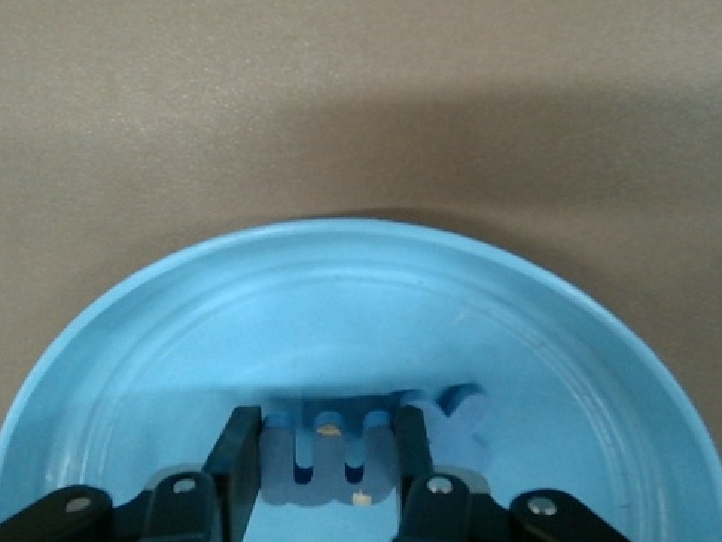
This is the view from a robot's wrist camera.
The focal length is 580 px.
Work out how far the spot at pixel (x=88, y=249) is from the blue letter at (x=328, y=454). Roughly is fine. Don't use digits.
ninety millimetres
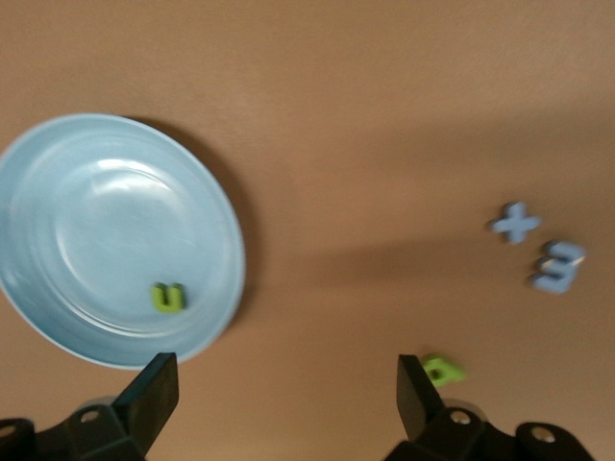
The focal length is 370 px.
Work out how far the spot at pixel (x=150, y=167) is from the blue plate at (x=86, y=221). Roughly is fine. Don't use digits.
seventy-one millimetres
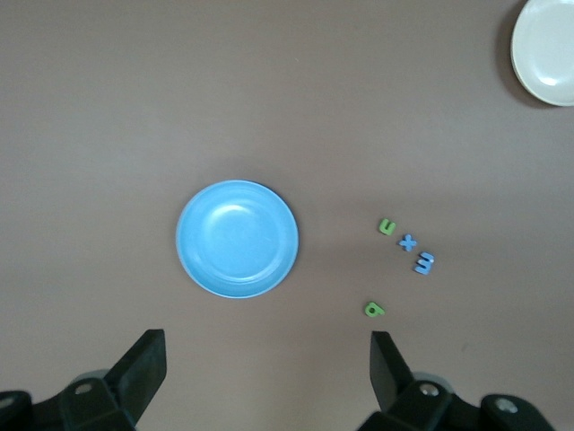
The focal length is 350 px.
Work out how far the cream-white plate at (x=547, y=50) is from the blue plate at (x=237, y=239). Roughly is fine. Don't use digits.
six hundred ten millimetres
